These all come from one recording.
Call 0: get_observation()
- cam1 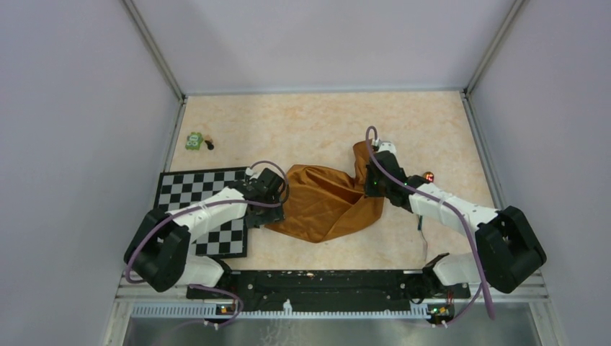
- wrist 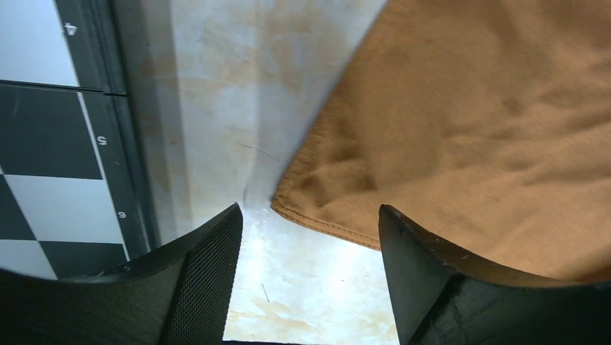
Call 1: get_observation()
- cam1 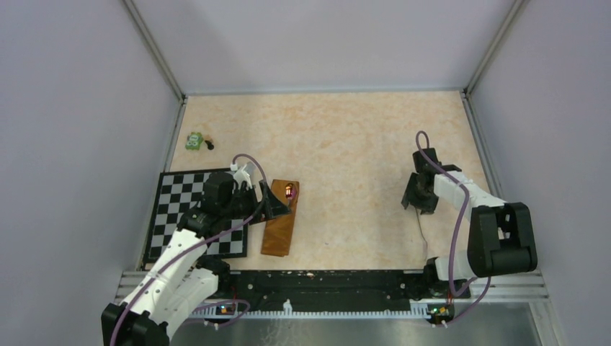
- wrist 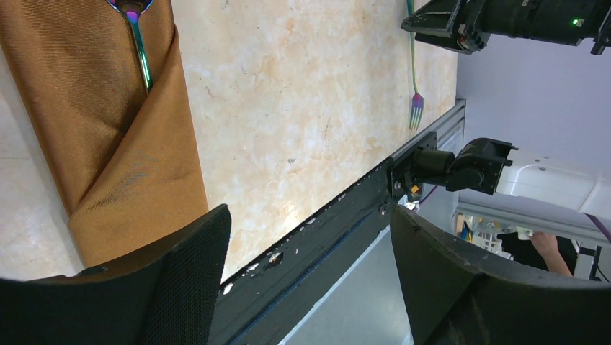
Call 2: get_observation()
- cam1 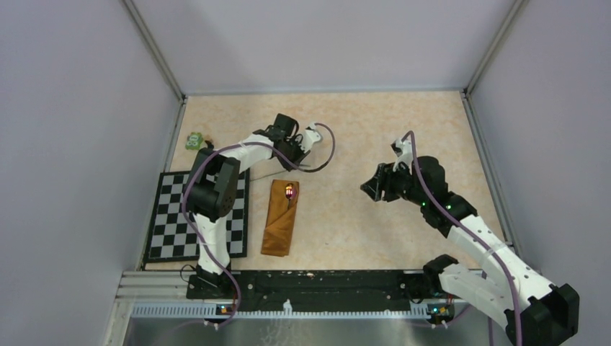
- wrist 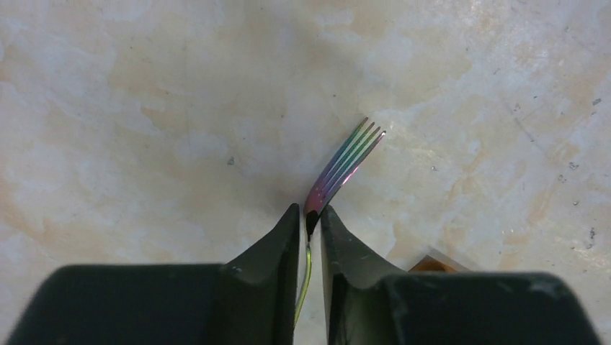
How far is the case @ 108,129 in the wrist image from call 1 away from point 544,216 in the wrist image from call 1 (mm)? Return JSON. {"value_mm": 938}
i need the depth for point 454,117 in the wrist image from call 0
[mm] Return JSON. {"value_mm": 135}
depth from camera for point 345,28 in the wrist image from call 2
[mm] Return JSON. {"value_mm": 125}
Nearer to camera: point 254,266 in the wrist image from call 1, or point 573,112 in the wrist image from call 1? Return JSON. {"value": "point 254,266 in the wrist image from call 1"}
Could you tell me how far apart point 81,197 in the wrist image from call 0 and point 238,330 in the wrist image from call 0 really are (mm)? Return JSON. {"value_mm": 147}
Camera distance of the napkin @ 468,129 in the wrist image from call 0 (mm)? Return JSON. {"value_mm": 139}
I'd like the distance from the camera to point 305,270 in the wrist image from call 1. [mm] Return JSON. {"value_mm": 381}
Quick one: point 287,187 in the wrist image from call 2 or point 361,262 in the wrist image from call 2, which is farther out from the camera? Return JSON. {"value": "point 287,187 in the wrist image from call 2"}
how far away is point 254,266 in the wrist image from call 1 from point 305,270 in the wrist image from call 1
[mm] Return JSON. {"value_mm": 86}
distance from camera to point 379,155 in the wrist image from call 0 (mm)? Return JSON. {"value_mm": 144}
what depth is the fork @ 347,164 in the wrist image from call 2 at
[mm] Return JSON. {"value_mm": 143}
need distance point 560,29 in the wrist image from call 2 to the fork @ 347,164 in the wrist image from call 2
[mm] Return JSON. {"value_mm": 99}
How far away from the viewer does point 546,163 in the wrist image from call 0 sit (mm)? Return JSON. {"value_mm": 152}
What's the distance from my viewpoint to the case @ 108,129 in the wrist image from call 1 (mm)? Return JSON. {"value_mm": 185}
